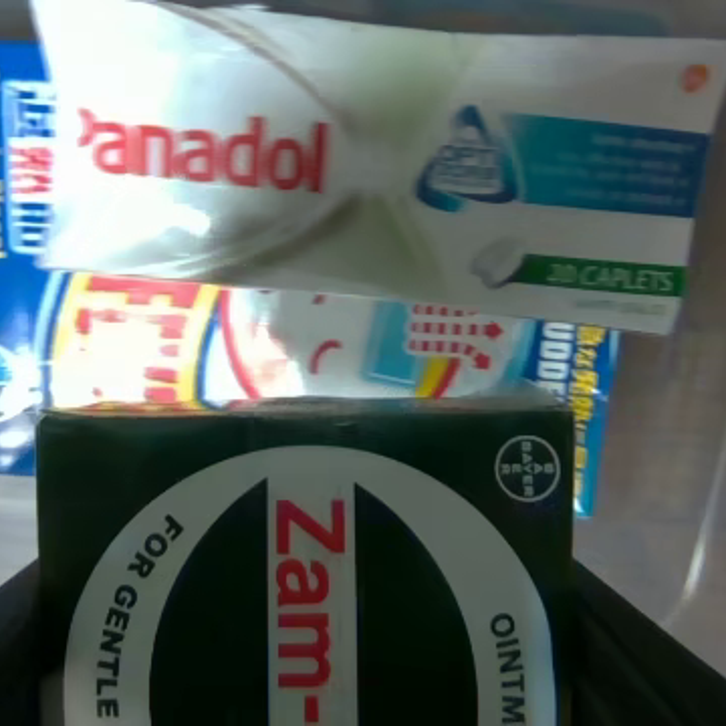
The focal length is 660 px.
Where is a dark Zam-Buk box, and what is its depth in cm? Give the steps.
Position in the image: (307, 551)
Opposite edges: (41, 562), (569, 562)
Apparent size = 569 - 41 = 528 px
Real size: about 6.0 cm
Depth = focal length * real size / apparent size = 660 * 6.0 / 528 = 7.5 cm
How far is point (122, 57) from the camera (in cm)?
11.7
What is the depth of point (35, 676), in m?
0.074
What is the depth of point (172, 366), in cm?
15.7
